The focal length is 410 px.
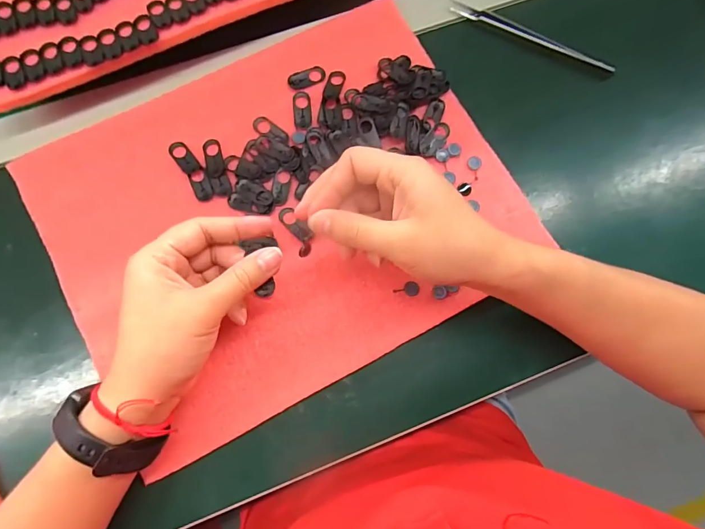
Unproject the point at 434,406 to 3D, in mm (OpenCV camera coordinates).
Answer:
(60, 105, 305)

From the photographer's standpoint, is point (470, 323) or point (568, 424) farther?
point (568, 424)

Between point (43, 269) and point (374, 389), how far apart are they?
0.26 meters

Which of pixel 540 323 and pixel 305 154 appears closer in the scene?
pixel 540 323

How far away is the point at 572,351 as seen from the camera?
29.8 cm

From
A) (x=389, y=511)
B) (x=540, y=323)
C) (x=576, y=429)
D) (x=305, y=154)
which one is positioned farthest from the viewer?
(x=576, y=429)

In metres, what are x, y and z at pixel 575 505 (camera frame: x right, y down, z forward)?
(0.131, 0.142, 0.245)

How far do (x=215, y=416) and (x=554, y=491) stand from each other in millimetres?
224

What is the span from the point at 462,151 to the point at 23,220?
0.35 m

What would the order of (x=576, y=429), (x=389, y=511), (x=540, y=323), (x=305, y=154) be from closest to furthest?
(x=389, y=511) < (x=540, y=323) < (x=305, y=154) < (x=576, y=429)

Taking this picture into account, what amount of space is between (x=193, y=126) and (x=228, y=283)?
0.16 meters

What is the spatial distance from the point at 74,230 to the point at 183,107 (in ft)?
0.41

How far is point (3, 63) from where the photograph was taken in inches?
11.51

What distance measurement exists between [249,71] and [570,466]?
59.1 cm

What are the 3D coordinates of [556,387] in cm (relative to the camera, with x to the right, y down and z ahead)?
(27.0, 16.4, 55.2)

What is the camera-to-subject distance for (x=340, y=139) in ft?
1.07

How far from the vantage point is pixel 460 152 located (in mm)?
335

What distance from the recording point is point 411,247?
23.2cm

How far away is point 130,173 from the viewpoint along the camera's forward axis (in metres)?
0.31

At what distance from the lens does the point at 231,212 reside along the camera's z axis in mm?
312

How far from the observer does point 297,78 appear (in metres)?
0.34

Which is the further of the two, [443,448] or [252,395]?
[443,448]

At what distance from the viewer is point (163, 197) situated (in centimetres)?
31.1
